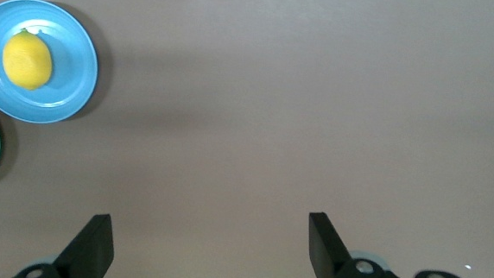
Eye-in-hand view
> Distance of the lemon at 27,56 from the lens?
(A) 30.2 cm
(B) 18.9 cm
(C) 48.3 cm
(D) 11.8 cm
(C)
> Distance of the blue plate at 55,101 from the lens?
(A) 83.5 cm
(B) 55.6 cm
(B)
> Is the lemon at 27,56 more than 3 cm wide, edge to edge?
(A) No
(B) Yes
(B)
